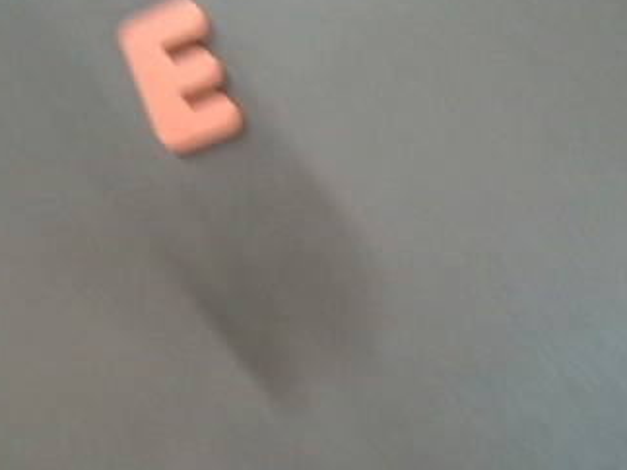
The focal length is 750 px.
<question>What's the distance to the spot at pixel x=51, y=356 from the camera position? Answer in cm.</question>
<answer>Around 19.6 centimetres.</answer>
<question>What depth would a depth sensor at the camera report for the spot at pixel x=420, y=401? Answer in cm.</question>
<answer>Around 19.8 centimetres.</answer>
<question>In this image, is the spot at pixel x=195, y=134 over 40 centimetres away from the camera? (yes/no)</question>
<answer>No.</answer>
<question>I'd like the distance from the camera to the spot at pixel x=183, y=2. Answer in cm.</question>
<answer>Around 17.5 centimetres.</answer>
